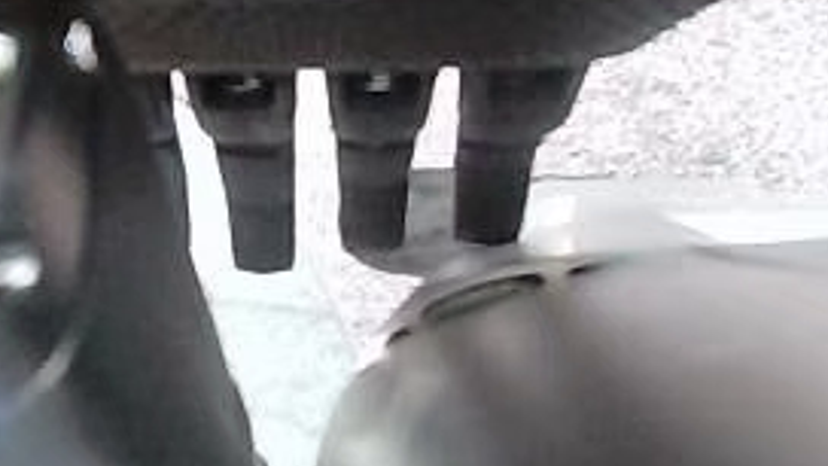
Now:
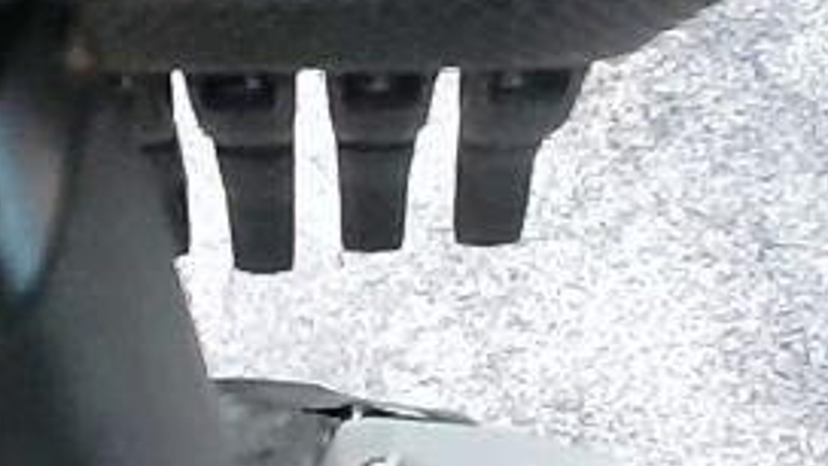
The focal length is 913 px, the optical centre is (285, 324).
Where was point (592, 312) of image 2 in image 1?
[738, 68]
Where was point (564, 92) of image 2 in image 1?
on the gripper
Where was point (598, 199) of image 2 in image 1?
out of view
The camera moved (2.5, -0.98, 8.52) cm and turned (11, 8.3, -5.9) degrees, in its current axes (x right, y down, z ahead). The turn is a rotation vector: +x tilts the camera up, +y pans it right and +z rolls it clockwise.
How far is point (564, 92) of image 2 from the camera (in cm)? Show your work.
In image 1: it moves with the camera, so can't triangulate
Estimated depth ≈ 10.6 cm
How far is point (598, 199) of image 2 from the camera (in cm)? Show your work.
In image 1: out of view, so can't triangulate
Estimated depth ≈ 47.1 cm
